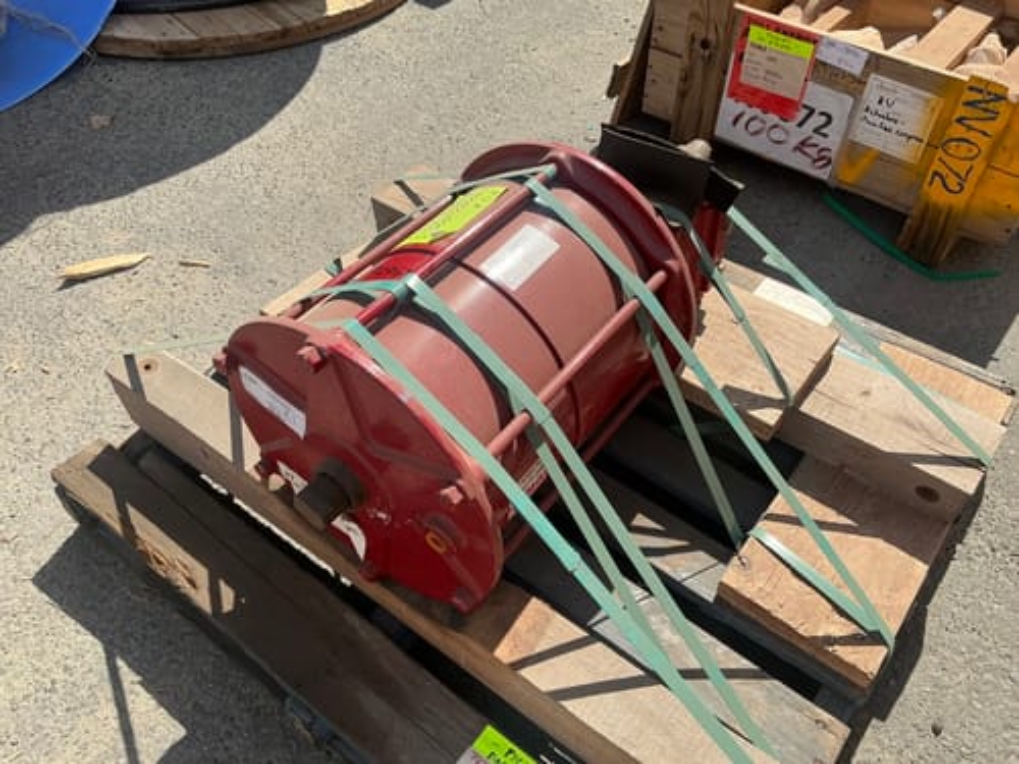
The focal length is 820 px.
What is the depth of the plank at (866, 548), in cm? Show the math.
Opposite edges: (870, 489), (789, 644)
Actual size ≈ 26.8 cm
Size in pixels = √((870 - 789)² + (644 - 489)²) = 175 px
Depth = focal length × actual size / size in pixels = 820 × 26.8 / 175 = 125.6 cm
